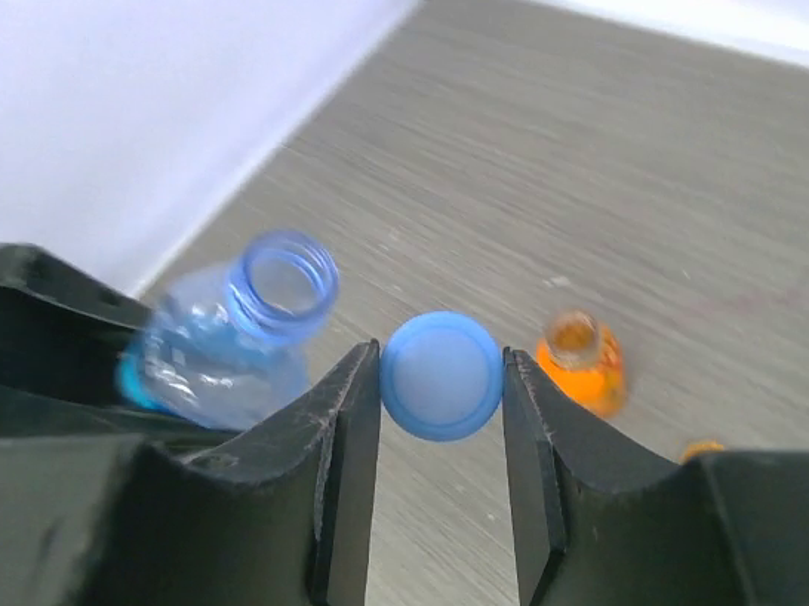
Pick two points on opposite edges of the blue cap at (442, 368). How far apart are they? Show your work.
Actual size: about 3.1 cm
Opposite edges: (442, 311), (442, 440)
Size in the image = 440 - 311 = 129 px
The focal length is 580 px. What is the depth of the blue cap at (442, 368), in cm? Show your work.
Depth = focal length * actual size / size in the image = 580 * 3.1 / 129 = 13.9 cm
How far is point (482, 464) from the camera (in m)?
0.478
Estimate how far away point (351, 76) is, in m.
0.780
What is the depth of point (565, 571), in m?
0.072
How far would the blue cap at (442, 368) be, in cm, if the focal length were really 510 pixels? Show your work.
Depth = focal length * actual size / size in the image = 510 * 3.1 / 129 = 12.3 cm
